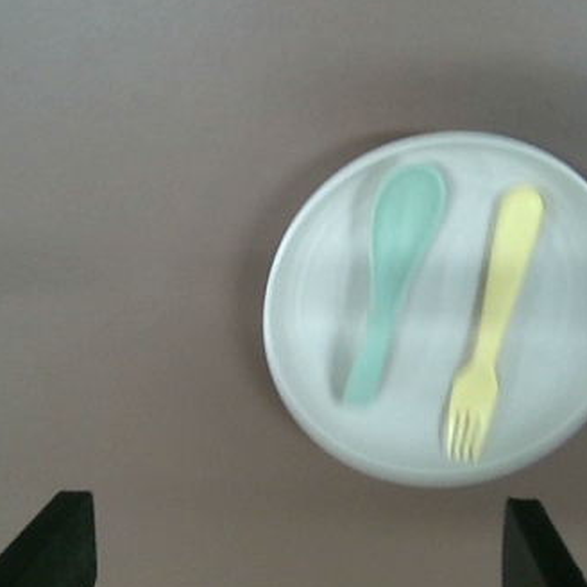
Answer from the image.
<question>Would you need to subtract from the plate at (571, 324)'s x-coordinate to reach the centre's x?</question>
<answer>yes</answer>
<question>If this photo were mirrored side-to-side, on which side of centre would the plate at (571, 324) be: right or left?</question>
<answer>left</answer>
